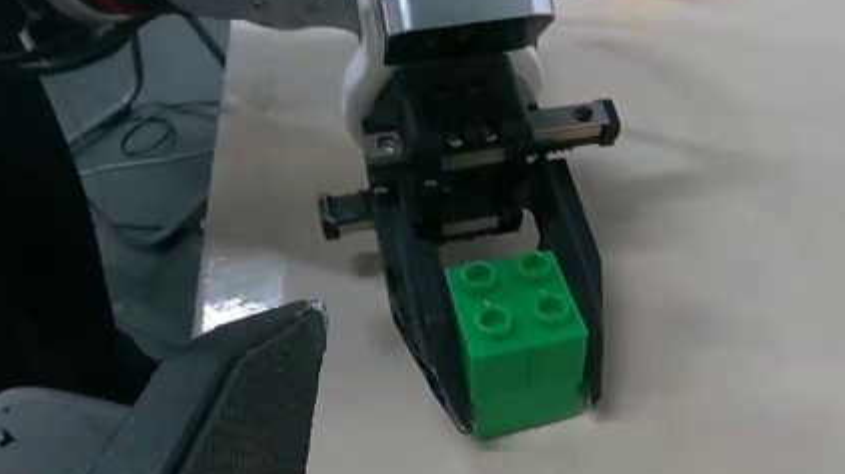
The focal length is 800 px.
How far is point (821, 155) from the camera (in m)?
0.288
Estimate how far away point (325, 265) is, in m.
0.266
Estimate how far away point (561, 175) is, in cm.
23.6
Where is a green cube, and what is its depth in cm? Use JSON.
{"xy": [523, 335], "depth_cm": 19.1}
